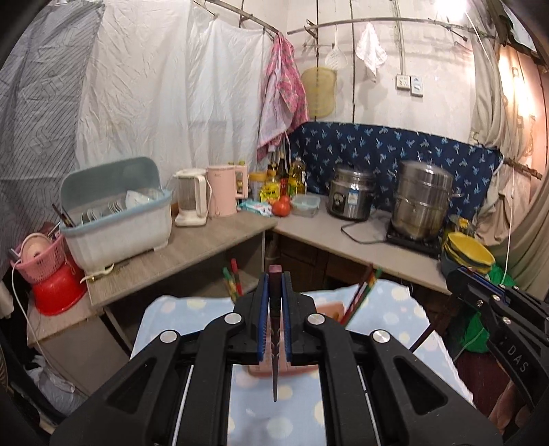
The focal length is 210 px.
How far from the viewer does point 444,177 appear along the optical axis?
646 mm

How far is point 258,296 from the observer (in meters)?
0.098

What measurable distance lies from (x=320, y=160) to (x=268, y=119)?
0.451 metres

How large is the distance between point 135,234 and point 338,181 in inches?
36.93

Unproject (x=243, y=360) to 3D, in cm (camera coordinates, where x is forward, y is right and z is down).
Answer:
(6.6, -1.2, 5.1)

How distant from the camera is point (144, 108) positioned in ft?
2.144

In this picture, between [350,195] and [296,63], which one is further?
[296,63]

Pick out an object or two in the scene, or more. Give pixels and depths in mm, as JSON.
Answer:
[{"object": "dish box", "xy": [116, 219], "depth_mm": 487}, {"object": "L-shaped counter", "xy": [205, 240], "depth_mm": 763}, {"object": "pink holder", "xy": [331, 307], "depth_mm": 369}]

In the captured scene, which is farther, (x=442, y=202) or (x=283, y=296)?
(x=442, y=202)

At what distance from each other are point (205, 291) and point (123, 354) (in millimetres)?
526

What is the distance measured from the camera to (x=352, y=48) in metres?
1.015

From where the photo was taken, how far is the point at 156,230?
62.5 centimetres

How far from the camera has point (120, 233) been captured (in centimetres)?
51.3

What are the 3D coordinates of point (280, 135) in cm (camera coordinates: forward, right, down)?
(135.6, 4.1, -59.9)

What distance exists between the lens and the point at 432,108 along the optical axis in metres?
0.875

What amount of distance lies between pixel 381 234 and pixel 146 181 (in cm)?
106.3

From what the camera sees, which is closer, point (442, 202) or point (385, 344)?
point (385, 344)

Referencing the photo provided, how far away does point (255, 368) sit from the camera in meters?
0.339
